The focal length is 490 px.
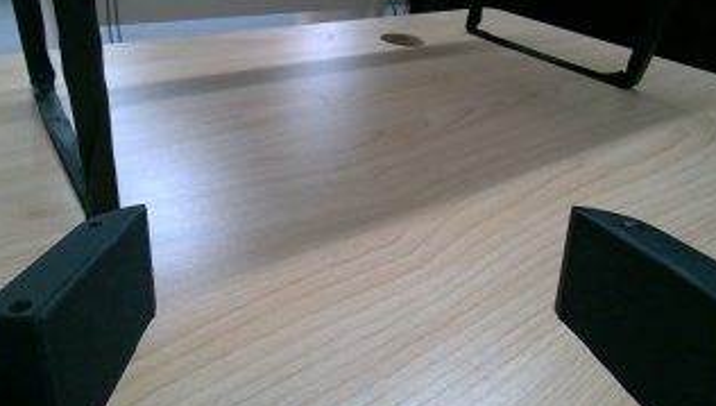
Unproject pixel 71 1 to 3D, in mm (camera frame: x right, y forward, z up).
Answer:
(-101, 164, 72)

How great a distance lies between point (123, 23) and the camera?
1.399m

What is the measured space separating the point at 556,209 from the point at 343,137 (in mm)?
144

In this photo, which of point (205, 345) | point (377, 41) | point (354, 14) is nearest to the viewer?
point (205, 345)

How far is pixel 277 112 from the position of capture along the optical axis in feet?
1.219

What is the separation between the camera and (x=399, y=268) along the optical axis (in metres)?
0.236

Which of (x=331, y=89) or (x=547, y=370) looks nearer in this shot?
(x=547, y=370)

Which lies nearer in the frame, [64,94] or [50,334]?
[50,334]

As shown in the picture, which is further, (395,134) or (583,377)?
(395,134)

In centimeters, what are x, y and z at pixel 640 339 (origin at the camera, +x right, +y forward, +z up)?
(4.4, 8.2, -2.1)

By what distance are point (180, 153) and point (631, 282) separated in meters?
0.273

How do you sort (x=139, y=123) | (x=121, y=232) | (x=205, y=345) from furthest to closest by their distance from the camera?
(x=139, y=123) → (x=205, y=345) → (x=121, y=232)

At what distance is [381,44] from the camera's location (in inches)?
22.29

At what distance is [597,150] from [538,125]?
0.161ft

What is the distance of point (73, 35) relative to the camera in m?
0.169

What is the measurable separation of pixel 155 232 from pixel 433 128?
0.736 ft

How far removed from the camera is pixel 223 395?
0.165m

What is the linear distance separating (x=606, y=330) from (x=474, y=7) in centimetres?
61.8

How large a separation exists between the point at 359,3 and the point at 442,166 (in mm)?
1547

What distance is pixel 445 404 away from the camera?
0.176 meters

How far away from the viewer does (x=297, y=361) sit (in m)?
0.182

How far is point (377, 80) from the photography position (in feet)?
1.504

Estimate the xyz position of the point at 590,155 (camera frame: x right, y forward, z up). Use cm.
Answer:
(16.6, 37.1, 3.4)
